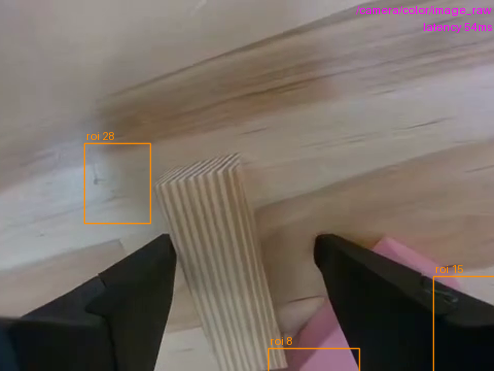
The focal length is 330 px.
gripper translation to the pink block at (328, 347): 2.4 cm to the right, then 2.7 cm down, then 1.6 cm back
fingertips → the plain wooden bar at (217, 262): 1.6 cm
